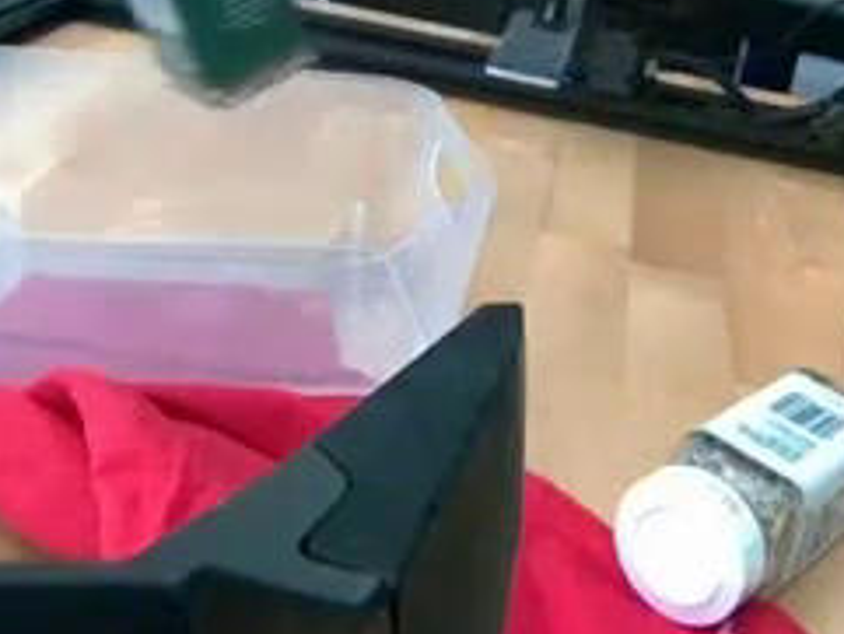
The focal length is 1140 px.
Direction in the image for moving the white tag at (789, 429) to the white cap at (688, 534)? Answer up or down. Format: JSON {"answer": "down"}
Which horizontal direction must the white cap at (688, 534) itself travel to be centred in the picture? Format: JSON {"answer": "left"}
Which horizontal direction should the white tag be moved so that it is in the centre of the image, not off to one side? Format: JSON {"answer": "left"}
